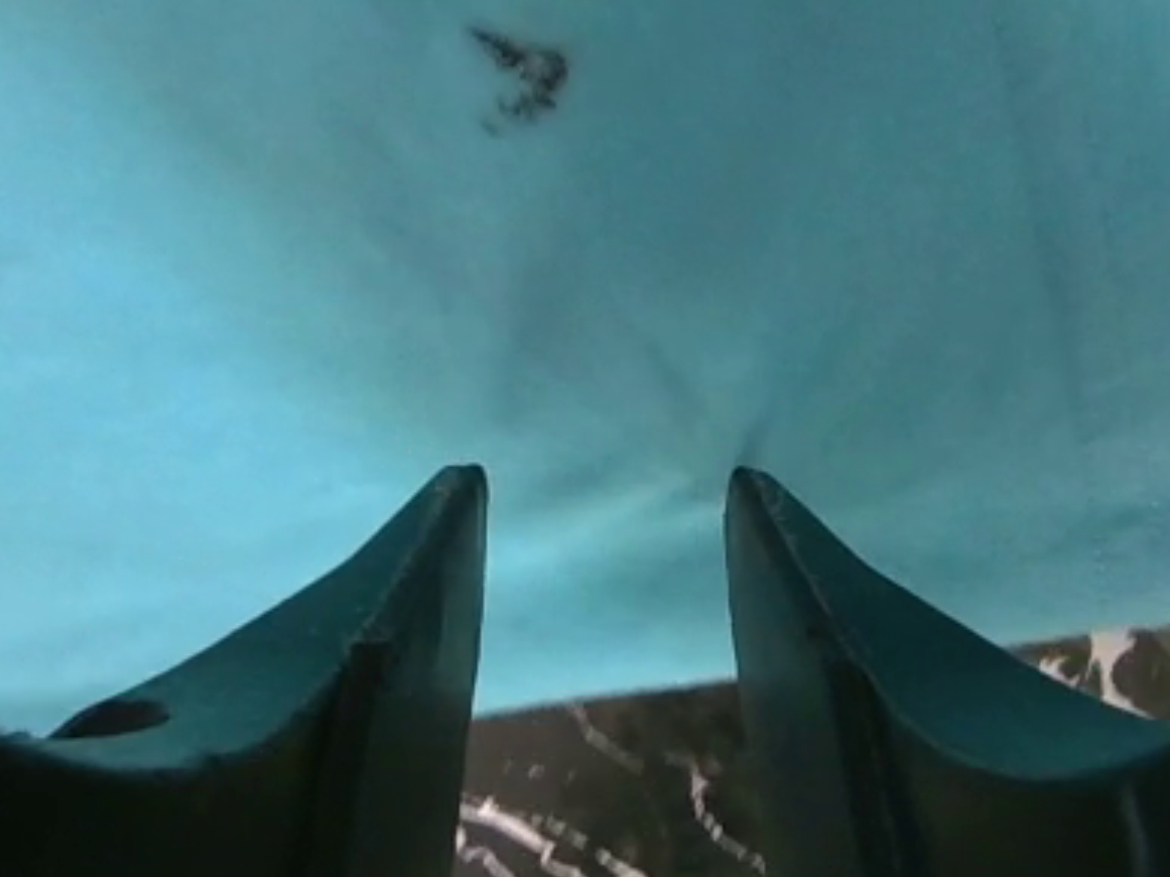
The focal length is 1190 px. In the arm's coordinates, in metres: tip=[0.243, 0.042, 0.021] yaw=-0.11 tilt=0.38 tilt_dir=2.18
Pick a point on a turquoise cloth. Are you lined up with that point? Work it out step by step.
Turquoise cloth: pixel (252, 68)
Going straight down, the gripper lands at: (621, 453)
Offset right in the picture ≈ -0.044 m
Offset up in the picture ≈ 0.050 m
Picture right, in the arm's axes = (cos(yaw), sin(yaw)) = (cos(-0.11), sin(-0.11)) = (0.994, -0.110)
Picture up, in the arm's axes = (-sin(yaw), cos(yaw)) = (0.110, 0.994)
Move = offset right × picture right + offset up × picture up = -0.044 × (0.994, -0.110) + 0.050 × (0.110, 0.994) = (-0.038, 0.055) m
Goal = tip + move = (0.243, 0.042) + (-0.038, 0.055) = (0.205, 0.097) m
Length of the move = √((-0.038)² + 0.055²) = 0.067 m
Lined up (within 0.02 m)? 0.067 ≥ 0.02, so no
